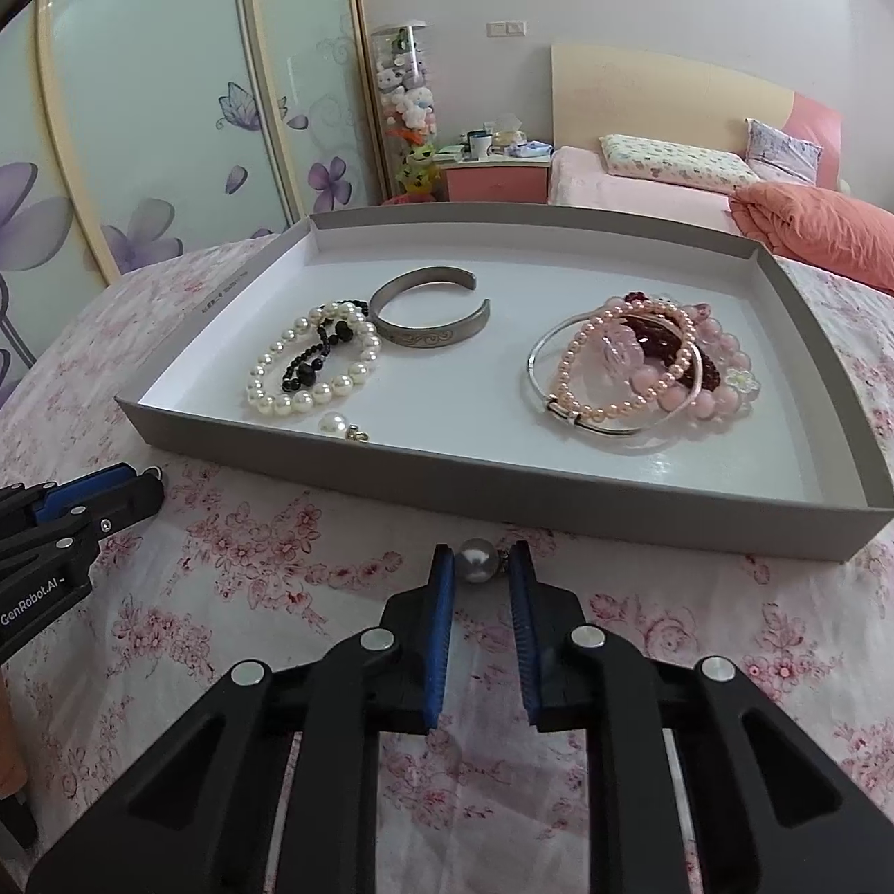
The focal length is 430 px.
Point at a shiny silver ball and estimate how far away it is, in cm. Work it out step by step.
Position in the image: (477, 563)
Edge pixels: (477, 538), (477, 582)
Size in the image = 582 − 538 = 44 px
Actual size ≈ 1.3 cm
Distance = focal length × actual size ÷ size in the image = 430 × 1.3 ÷ 44 = 12.7 cm
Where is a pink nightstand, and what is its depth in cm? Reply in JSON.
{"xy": [500, 179], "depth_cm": 155.8}
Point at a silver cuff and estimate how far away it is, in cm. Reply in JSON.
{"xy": [423, 338], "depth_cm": 19.7}
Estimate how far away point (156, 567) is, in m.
0.132
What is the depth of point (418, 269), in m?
0.232
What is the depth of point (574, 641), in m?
0.074
